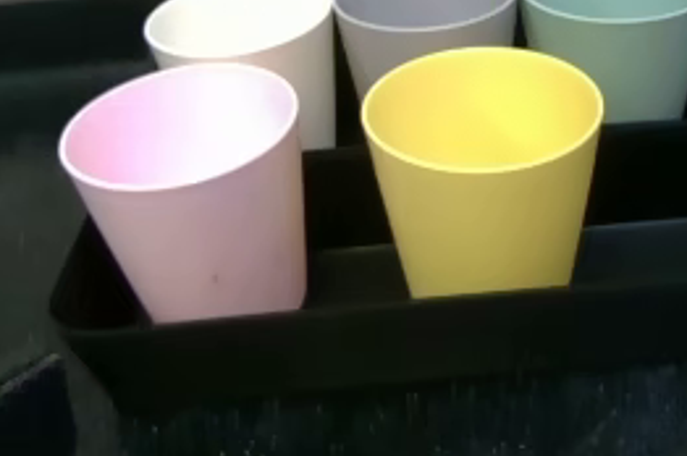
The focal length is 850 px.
Suppose a sheet of paper hides the photo's right half. Would most of the yellow cup at (481, 114) be hidden?
Answer: yes
If the image's left-right axis were reversed, which side of the pink cup at (176, 148) would the yellow cup at (481, 114) be on: left or right?
Answer: left
